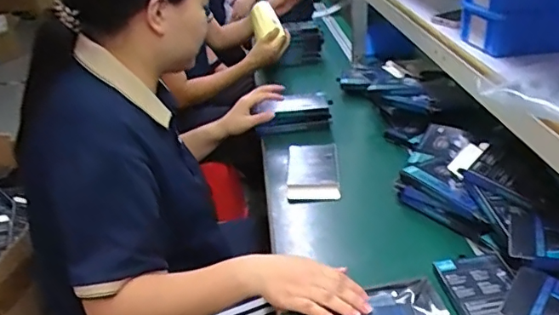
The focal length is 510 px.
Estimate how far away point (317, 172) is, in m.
0.958
